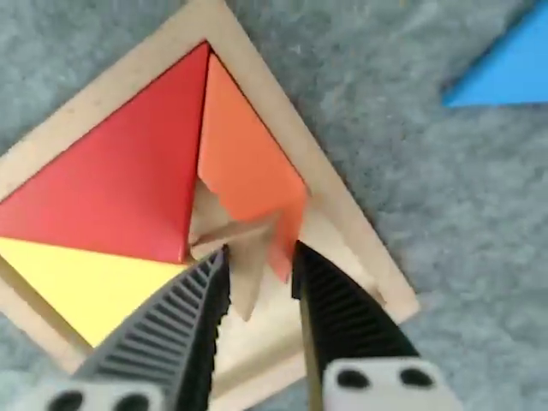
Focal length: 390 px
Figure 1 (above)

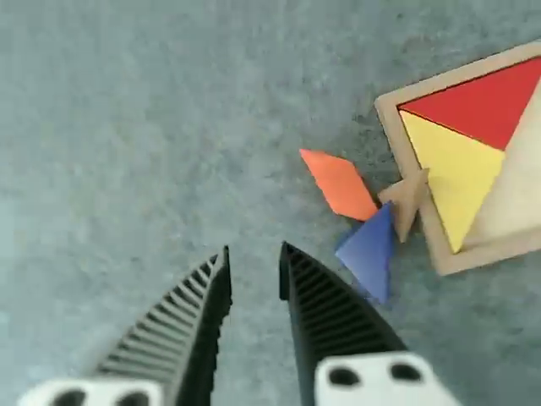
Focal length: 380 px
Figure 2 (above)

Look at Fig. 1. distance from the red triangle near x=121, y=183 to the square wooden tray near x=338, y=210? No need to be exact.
Measured point to point, the red triangle near x=121, y=183 and the square wooden tray near x=338, y=210 are 7 cm apart.
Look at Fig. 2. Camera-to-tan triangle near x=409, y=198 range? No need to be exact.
From the lens, the tan triangle near x=409, y=198 is about 23 cm away.
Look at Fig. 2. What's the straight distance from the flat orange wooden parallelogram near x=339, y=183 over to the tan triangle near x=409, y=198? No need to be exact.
Between the flat orange wooden parallelogram near x=339, y=183 and the tan triangle near x=409, y=198, the distance is 4 cm.
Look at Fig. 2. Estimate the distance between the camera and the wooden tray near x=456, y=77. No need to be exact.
The camera sees the wooden tray near x=456, y=77 at a depth of 25 cm.
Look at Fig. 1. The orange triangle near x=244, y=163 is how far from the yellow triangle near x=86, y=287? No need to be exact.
Between the yellow triangle near x=86, y=287 and the orange triangle near x=244, y=163, the distance is 7 cm.
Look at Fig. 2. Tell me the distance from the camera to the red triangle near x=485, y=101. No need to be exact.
Seen from the camera, the red triangle near x=485, y=101 lies at a depth of 24 cm.
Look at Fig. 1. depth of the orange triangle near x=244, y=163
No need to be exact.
The distance between the lens and the orange triangle near x=244, y=163 is 12 cm.
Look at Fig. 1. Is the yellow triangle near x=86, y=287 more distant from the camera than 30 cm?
no
